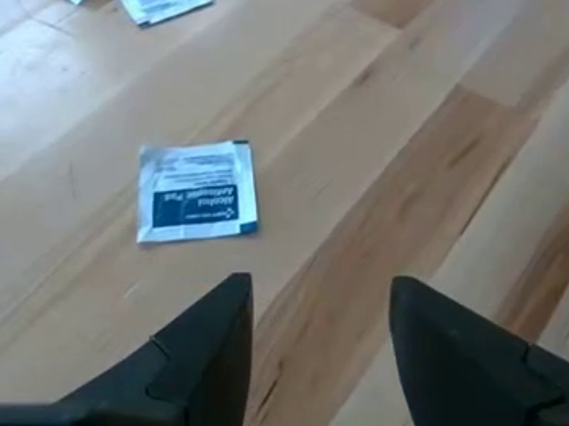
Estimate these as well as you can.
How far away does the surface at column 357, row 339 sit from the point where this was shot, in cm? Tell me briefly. The surface at column 357, row 339 sits 19.7 cm from the camera.
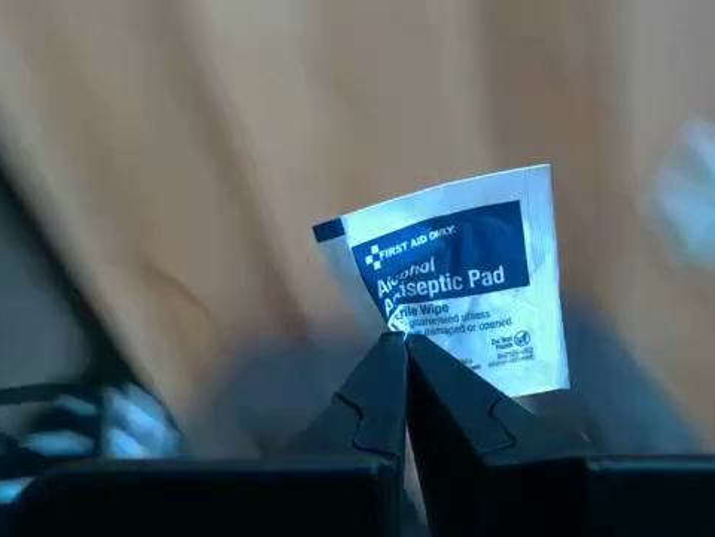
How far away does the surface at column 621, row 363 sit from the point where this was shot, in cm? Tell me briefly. The surface at column 621, row 363 sits 22.0 cm from the camera.
